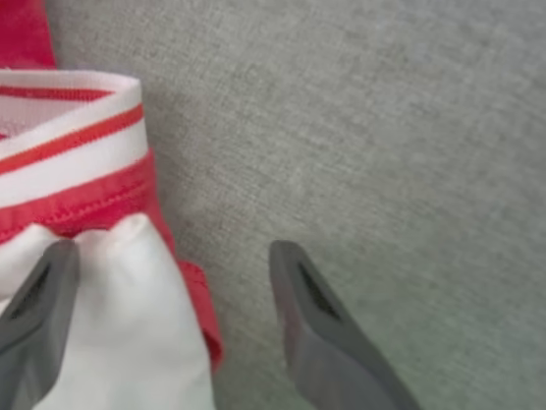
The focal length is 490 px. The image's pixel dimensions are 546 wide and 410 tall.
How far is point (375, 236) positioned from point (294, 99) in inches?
1.59

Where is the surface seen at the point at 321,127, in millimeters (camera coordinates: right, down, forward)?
(12, -20, 129)

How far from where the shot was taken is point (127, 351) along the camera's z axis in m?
0.097

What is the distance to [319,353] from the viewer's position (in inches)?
3.28

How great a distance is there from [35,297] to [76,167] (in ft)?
0.100

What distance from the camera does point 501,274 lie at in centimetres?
12.4

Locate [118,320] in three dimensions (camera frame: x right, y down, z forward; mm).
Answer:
(-32, 24, 97)

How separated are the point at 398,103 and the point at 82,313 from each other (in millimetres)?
91

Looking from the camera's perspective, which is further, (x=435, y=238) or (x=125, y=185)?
(x=435, y=238)

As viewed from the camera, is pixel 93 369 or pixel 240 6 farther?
pixel 240 6

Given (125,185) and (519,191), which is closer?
(125,185)

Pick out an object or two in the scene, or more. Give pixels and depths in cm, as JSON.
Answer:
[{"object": "collar", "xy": [2, 164], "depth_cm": 9.5}]

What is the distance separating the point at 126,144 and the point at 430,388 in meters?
0.092

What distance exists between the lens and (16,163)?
9.6 centimetres

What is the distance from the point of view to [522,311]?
0.123 meters

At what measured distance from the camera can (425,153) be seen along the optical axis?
127mm

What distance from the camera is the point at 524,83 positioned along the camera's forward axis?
0.128m

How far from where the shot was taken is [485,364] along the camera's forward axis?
122 millimetres
